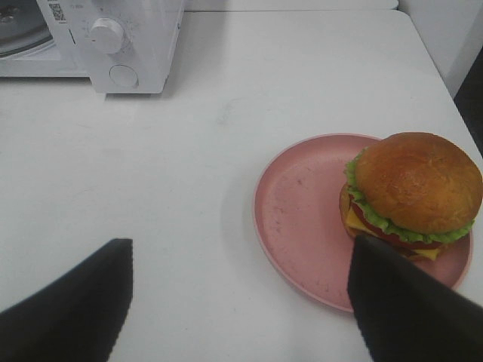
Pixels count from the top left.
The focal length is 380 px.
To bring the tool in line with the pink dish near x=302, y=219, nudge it right.
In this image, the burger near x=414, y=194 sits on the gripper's right.
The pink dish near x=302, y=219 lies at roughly 39.9 cm from the camera.
